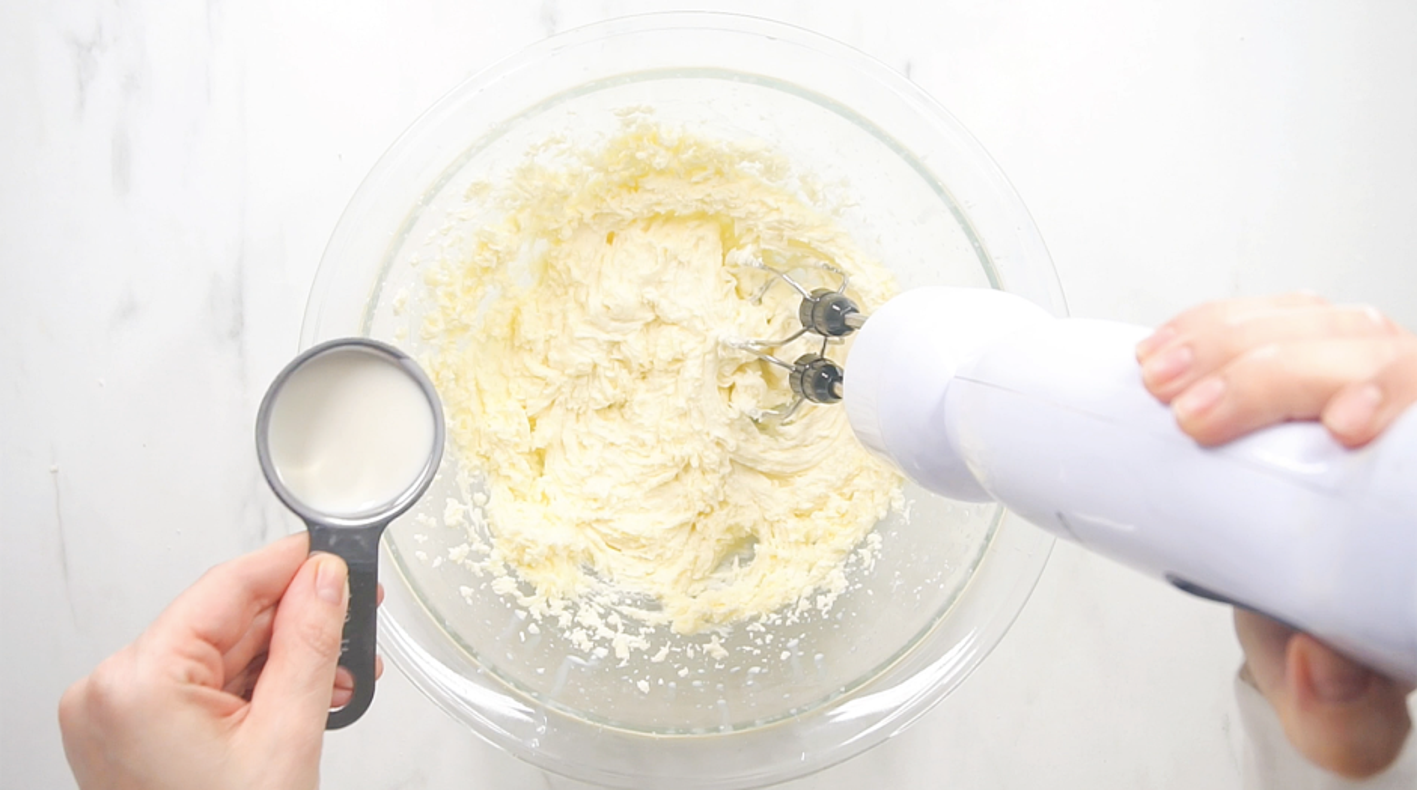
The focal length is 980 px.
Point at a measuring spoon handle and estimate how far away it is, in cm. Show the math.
Pixel: (357, 611)
Opposite edges: (353, 527), (357, 718)
Size in the image = sqrt((357 - 353)^2 + (718 - 527)^2) = 191 px
Actual size: about 6.0 cm
Depth = focal length * actual size / size in the image = 980 * 6.0 / 191 = 30.8 cm
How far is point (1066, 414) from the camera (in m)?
0.23
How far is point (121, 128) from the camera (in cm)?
44.7
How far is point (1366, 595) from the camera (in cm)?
17.6
